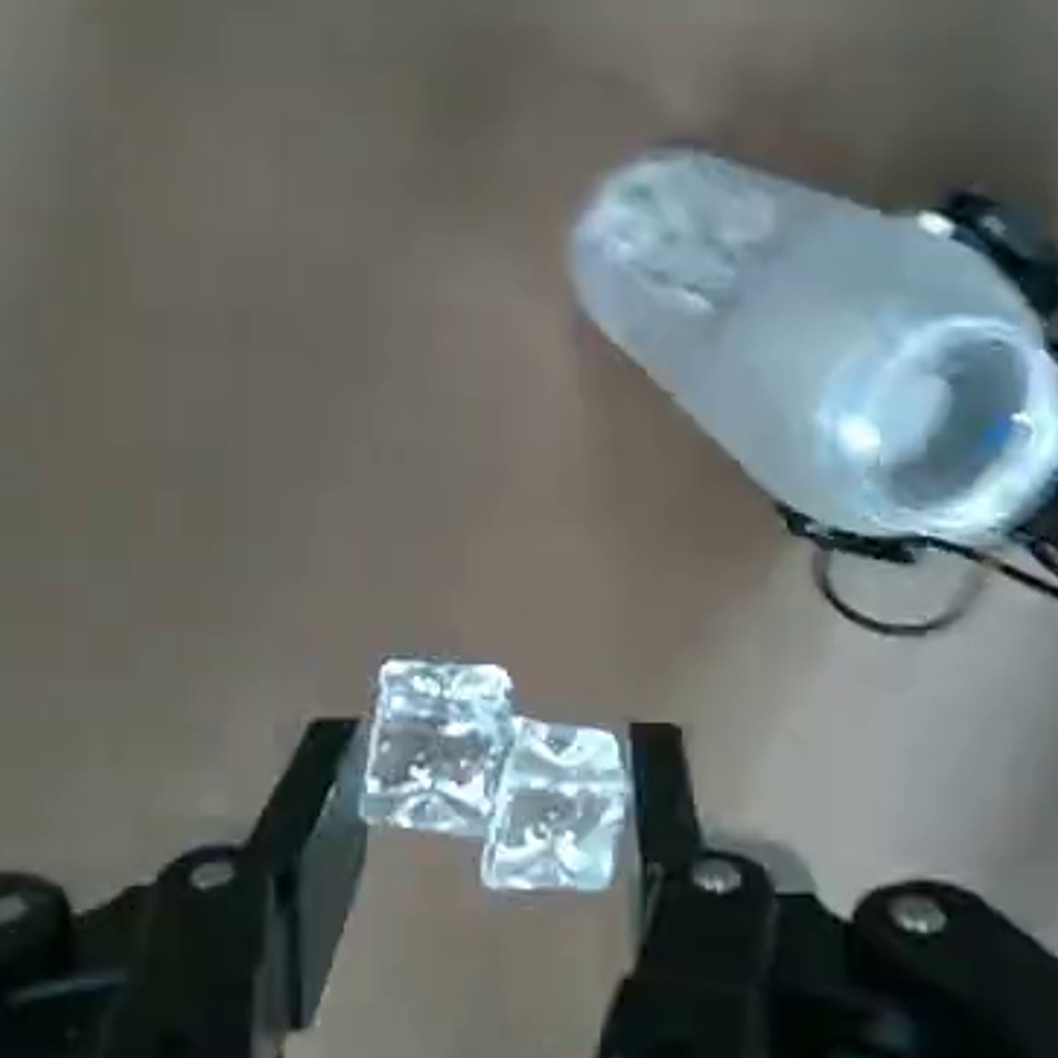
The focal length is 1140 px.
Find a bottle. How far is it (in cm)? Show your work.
Location: (840, 345)
Edges: (724, 445), (938, 222)
Size in the image = sqrt((938 - 724)^2 + (445 - 222)^2) = 309 px
Actual size ≈ 8.9 cm
Depth = focal length * actual size / size in the image = 1140 * 8.9 / 309 = 32.8 cm
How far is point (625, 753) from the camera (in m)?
0.14
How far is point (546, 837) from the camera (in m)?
0.14
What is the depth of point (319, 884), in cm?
12.1
